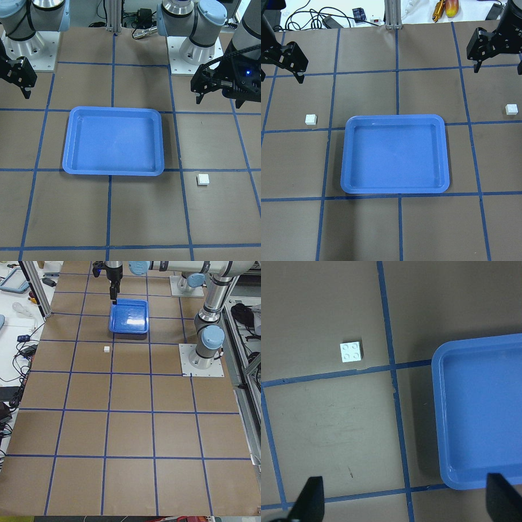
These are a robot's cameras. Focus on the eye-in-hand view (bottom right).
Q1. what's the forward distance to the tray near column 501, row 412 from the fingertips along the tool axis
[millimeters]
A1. About 324 mm

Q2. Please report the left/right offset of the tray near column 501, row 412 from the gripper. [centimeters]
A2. Right 20.2 cm

